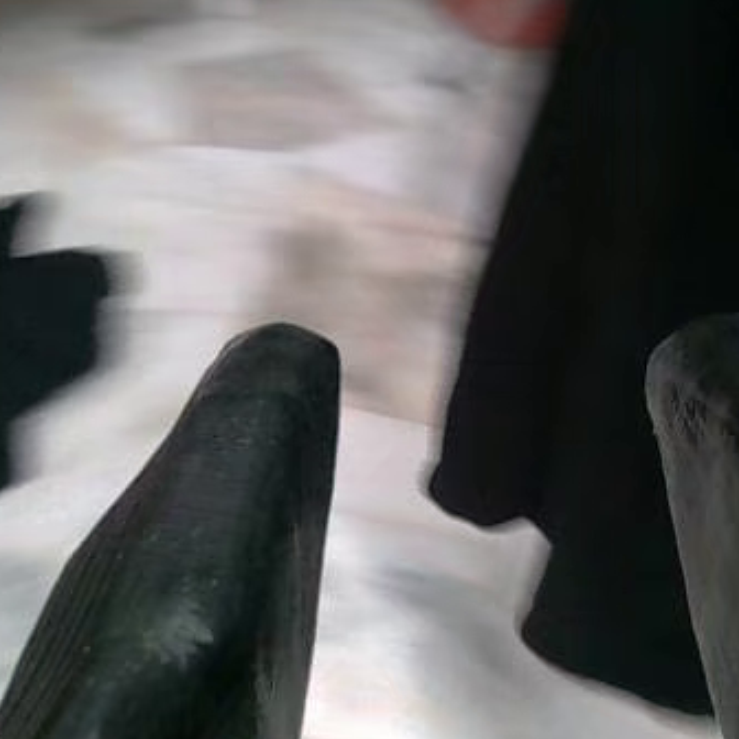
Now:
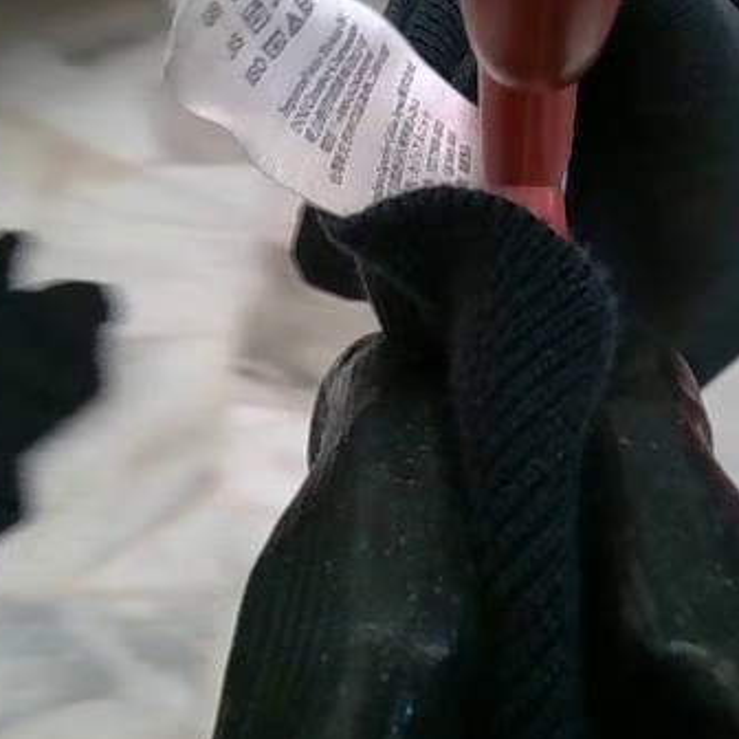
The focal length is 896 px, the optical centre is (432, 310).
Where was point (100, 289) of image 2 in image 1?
[105, 262]
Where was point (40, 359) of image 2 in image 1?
[49, 322]
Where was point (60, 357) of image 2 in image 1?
[69, 322]
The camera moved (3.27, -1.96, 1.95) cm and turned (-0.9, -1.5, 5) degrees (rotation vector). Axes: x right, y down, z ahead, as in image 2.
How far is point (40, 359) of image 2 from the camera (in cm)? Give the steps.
Match in image 1: (49, 322)
Lens distortion: small
With the camera's turn undone = (49, 322) rotated by (0.9, 1.5, -5) degrees = (78, 340)
Disparity in x = 78 - 40 = 38 px
Pixels from centre = 78 - 432 = -354 px
Depth = (focal length · move right - pixels from centre · move ahead) / disparity = (896 · 3.27 - (-354) · 1.95) / 38 = (2929.92 - (-690.3)) / 38 = 3620.22 / 38 = 95.3 cm
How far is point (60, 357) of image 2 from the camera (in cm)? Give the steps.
Match in image 1: (69, 322)
Lens distortion: small
With the camera's turn undone = (69, 322) rotated by (0.9, 1.5, -5) degrees = (98, 338)
Disparity in x = 98 - 60 = 38 px
Pixels from centre = 98 - 432 = -334 px
Depth = (focal length · move right - pixels from centre · move ahead) / disparity = (896 · 3.27 - (-334) · 1.95) / 38 = (2929.92 - (-651.3)) / 38 = 3581.22 / 38 = 94.2 cm
